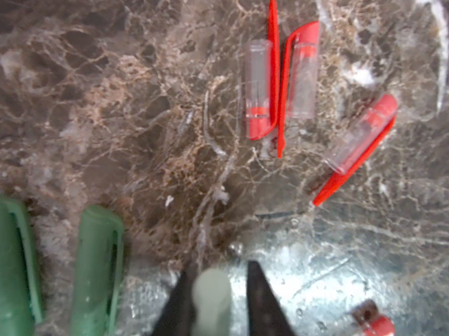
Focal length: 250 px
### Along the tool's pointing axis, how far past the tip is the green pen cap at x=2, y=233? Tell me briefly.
About 0.006 m along the axis.

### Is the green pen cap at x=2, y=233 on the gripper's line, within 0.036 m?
nope

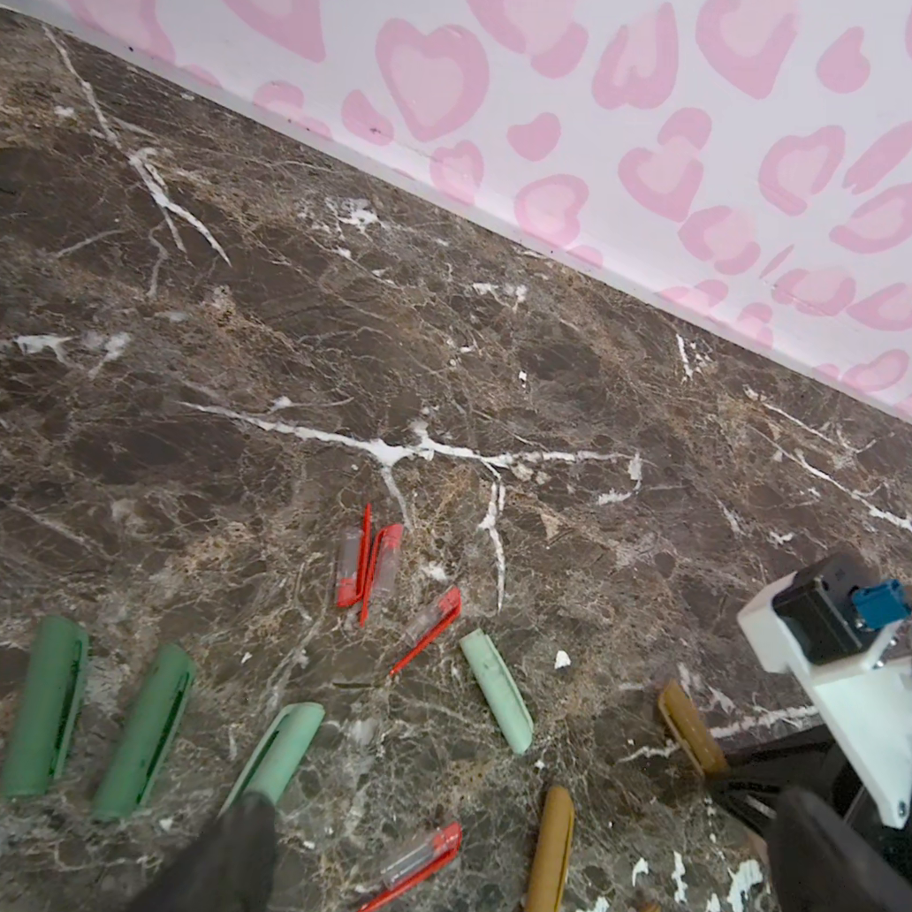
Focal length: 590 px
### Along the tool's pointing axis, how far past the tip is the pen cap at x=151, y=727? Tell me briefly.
About 0.100 m along the axis.

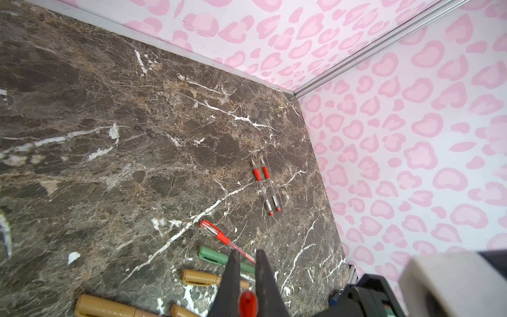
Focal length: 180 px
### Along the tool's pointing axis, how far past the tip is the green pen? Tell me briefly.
About 0.126 m along the axis.

